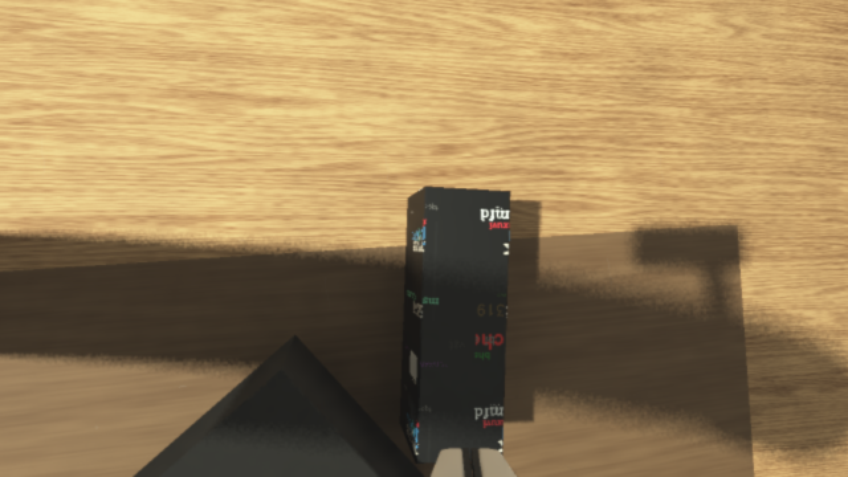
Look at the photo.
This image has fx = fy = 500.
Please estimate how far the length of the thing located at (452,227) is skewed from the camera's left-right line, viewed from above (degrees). 88
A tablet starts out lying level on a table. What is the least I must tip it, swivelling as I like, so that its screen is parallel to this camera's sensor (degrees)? 11
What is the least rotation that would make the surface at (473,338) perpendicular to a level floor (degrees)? 90
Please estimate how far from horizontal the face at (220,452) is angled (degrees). 0
